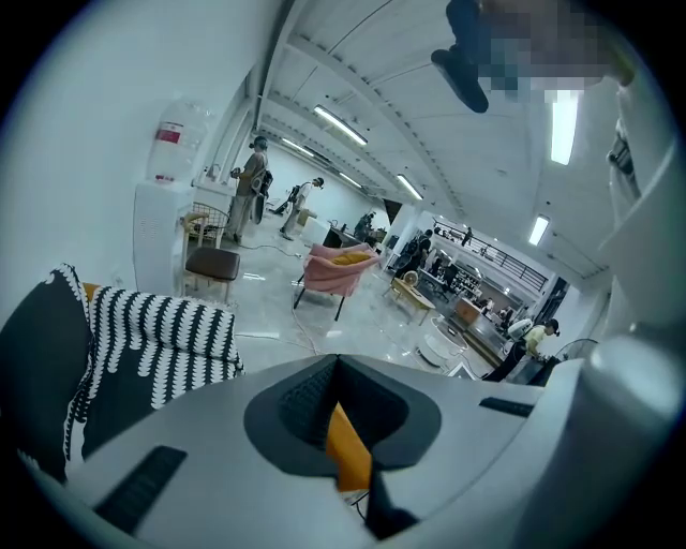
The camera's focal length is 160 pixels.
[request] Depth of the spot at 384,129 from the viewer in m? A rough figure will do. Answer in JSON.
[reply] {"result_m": 2.3}
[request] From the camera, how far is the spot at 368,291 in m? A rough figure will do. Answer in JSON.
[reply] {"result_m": 3.1}
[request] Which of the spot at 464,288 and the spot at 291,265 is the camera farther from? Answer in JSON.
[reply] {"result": "spot at 464,288"}
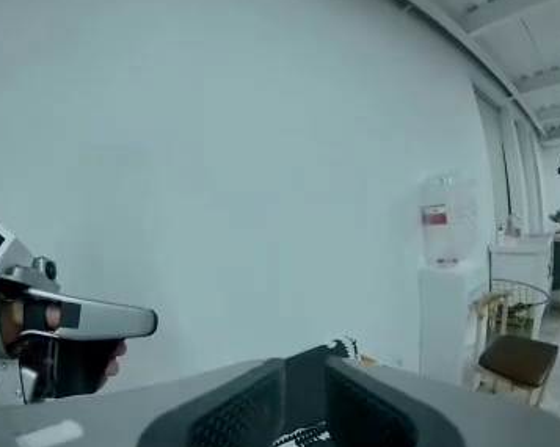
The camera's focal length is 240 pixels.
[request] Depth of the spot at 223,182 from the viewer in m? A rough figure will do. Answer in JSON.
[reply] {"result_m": 0.8}
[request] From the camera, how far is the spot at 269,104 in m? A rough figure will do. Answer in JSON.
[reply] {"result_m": 0.9}
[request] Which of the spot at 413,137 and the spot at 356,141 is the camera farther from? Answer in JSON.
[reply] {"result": "spot at 413,137"}
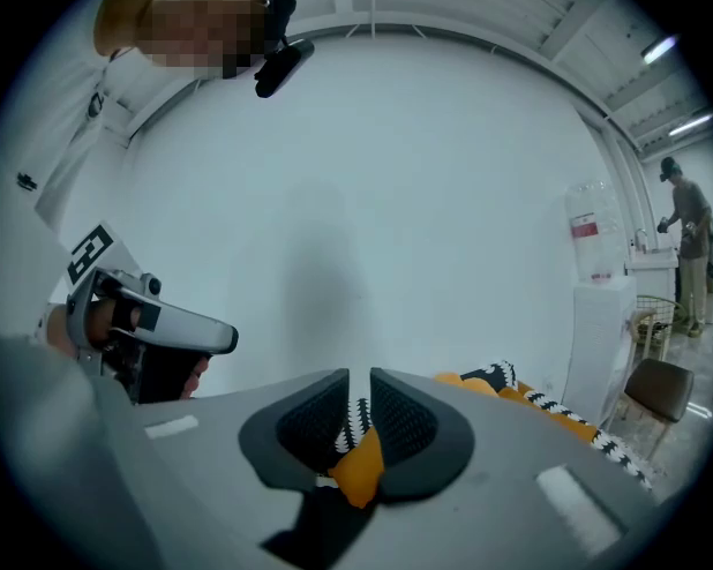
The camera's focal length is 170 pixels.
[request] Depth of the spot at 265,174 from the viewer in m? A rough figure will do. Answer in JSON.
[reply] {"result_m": 0.6}
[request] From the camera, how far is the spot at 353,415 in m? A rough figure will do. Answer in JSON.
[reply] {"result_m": 0.5}
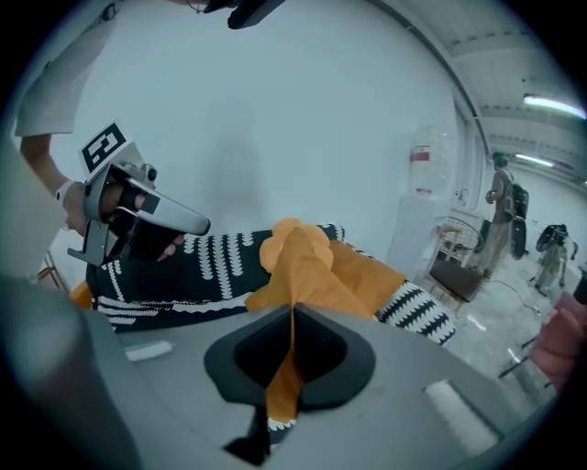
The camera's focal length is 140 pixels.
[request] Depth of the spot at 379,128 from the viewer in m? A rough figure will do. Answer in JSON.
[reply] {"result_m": 0.6}
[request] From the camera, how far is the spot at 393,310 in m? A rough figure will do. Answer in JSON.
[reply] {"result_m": 0.4}
